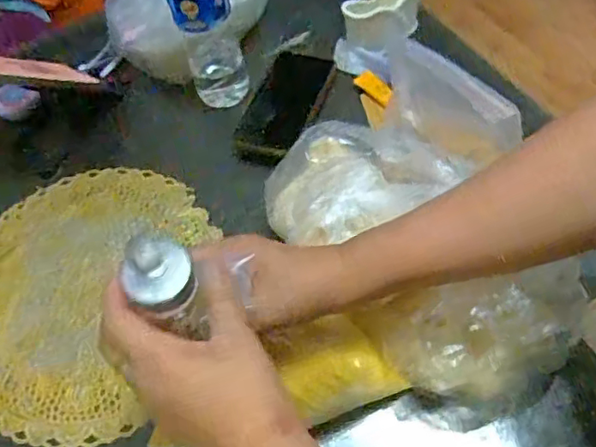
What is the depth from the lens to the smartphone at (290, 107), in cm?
68.8
